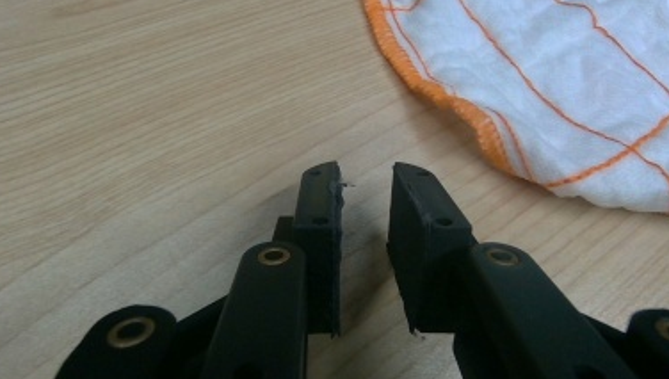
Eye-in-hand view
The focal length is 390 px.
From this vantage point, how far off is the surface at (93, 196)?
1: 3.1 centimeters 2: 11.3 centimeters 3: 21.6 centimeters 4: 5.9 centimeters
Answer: 2: 11.3 centimeters
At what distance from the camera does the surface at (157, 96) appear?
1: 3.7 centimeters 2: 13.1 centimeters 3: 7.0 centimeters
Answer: 2: 13.1 centimeters
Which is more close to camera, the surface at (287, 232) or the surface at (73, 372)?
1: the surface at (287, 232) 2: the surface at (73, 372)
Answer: 2: the surface at (73, 372)
